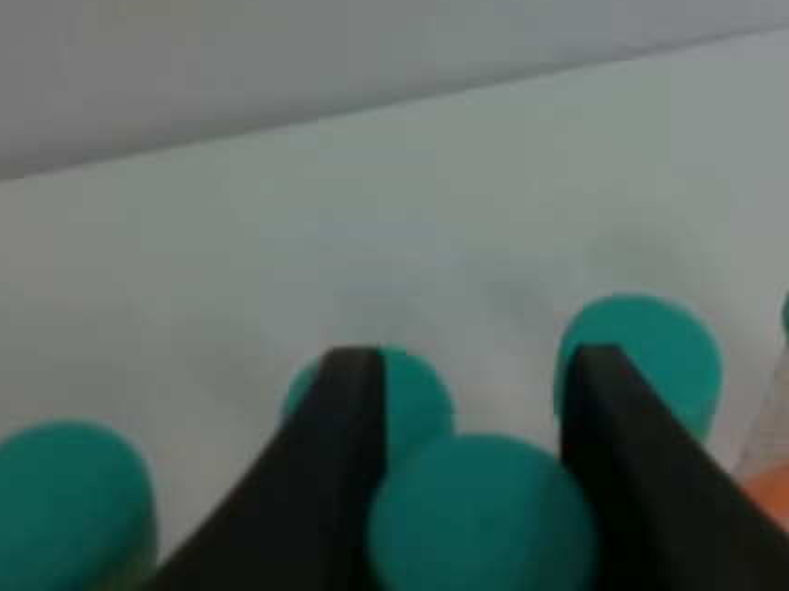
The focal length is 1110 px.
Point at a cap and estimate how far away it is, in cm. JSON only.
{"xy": [482, 512], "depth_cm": 10.4}
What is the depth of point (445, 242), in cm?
34.1
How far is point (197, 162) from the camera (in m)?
0.36
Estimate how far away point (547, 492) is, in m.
0.11
